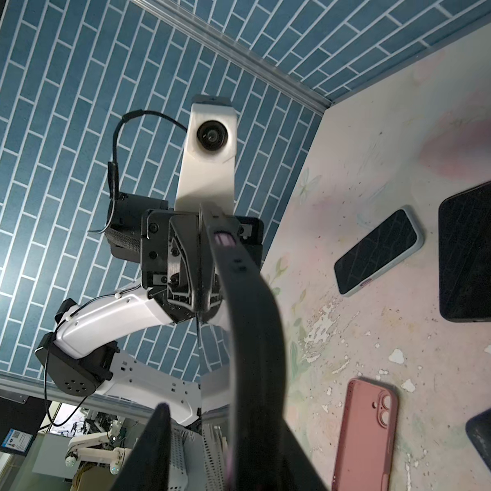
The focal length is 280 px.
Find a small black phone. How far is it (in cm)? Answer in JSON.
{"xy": [483, 278], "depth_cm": 29.3}
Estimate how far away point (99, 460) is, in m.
1.268
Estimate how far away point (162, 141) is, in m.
0.759
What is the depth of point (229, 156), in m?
0.185
